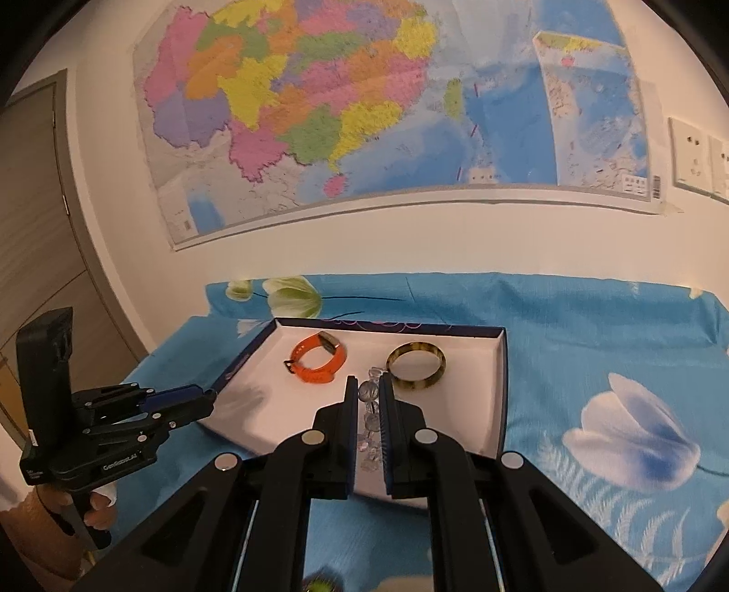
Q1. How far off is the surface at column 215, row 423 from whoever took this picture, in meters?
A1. Depth: 0.268 m.

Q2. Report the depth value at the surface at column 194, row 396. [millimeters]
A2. Roughly 181 mm from the viewpoint.

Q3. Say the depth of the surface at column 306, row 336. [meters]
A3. Approximately 0.366 m.

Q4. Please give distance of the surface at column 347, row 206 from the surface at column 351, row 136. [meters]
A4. Looks like 0.096 m.

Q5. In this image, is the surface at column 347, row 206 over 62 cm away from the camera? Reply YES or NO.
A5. NO

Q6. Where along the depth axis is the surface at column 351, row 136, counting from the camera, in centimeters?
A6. About 29.2 cm.

